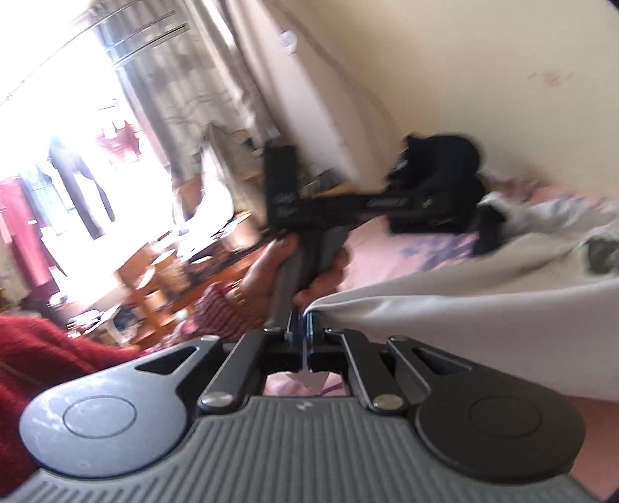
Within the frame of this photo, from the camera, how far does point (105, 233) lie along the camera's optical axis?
2.121 m

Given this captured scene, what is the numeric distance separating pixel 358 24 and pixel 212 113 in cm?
209.8

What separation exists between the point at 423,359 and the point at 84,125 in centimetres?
310.2

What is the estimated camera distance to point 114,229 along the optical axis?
2156 millimetres

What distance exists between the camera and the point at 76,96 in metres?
1.913

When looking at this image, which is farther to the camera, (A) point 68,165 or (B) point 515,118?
(A) point 68,165

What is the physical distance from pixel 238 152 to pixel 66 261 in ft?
7.572

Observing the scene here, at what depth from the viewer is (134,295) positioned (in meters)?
0.986

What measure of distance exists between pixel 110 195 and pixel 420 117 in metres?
2.572

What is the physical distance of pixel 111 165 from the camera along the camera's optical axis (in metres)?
2.149

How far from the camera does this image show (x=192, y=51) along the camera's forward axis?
2177mm

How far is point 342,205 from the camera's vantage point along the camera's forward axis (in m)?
0.274

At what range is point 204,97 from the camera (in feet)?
7.534

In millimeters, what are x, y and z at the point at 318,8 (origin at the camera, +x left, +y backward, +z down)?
(-53, -647, -727)

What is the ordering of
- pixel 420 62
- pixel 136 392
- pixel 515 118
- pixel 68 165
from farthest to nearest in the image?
pixel 68 165, pixel 420 62, pixel 515 118, pixel 136 392

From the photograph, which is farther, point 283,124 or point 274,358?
point 283,124

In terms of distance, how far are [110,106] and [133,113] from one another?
0.287 m

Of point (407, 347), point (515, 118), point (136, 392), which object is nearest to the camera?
point (136, 392)

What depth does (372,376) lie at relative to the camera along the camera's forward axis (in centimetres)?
6.5

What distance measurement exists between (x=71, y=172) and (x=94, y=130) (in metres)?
0.447

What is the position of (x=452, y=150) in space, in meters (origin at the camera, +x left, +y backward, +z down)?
(-0.297, -0.489, -0.193)

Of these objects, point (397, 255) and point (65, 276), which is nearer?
point (397, 255)

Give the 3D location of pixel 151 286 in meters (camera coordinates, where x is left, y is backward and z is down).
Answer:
(0.579, -1.009, 0.144)
